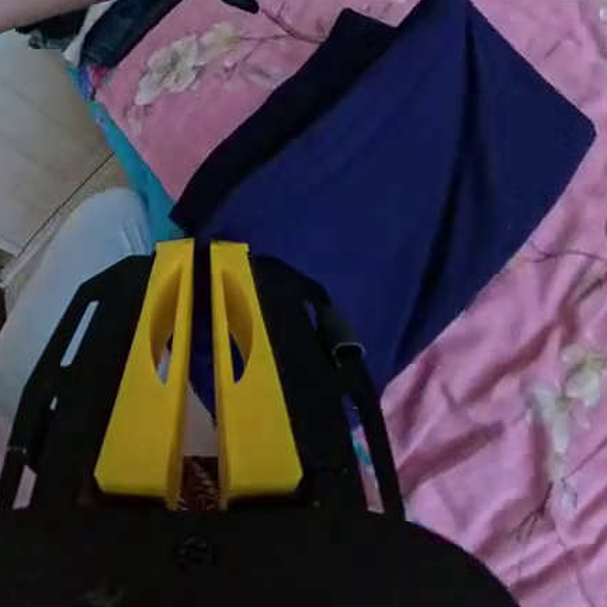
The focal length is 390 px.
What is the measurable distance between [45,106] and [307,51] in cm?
113.2

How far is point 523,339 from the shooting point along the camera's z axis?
0.258 meters

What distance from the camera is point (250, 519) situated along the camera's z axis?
54 millimetres

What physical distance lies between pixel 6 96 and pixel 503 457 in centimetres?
145.5

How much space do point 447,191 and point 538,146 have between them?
91 mm

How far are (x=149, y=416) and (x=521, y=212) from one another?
287mm

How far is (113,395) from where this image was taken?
7.0 centimetres

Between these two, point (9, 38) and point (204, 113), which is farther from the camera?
point (9, 38)

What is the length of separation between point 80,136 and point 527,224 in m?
1.445

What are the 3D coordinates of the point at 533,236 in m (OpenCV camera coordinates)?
(0.170, -0.041, 0.269)

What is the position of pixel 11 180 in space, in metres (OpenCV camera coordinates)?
(-1.062, -0.437, 1.127)

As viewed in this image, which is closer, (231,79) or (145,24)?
(231,79)

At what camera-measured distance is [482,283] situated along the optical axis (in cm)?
27.2

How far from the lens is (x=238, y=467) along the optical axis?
65 mm

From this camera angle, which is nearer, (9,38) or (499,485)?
(499,485)

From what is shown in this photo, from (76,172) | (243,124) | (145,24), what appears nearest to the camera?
(243,124)

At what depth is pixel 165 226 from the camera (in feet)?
1.401

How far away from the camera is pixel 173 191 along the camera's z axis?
1.338ft

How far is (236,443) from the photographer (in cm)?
6.9

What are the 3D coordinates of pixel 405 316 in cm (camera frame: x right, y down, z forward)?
(7.1, 1.0, 27.6)

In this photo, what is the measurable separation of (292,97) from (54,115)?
1.173 meters

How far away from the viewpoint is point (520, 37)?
307 mm

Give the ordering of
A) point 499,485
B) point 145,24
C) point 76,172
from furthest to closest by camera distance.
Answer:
point 76,172, point 145,24, point 499,485
